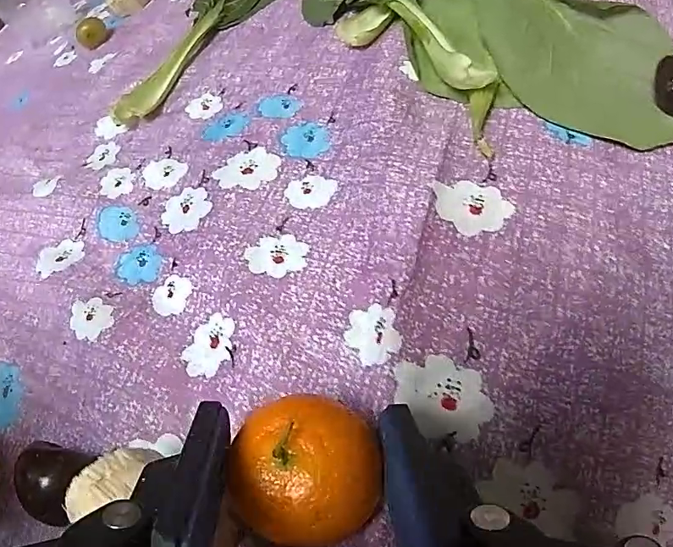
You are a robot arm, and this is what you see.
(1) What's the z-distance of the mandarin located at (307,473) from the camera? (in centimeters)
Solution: 10.2 centimeters
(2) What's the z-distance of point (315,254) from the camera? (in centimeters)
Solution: 16.8 centimeters
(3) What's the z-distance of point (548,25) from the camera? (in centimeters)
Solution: 19.8 centimeters
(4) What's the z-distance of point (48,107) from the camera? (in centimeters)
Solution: 28.2 centimeters
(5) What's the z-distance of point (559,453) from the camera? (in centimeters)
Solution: 11.8 centimeters
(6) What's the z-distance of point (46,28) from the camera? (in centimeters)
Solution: 35.6 centimeters
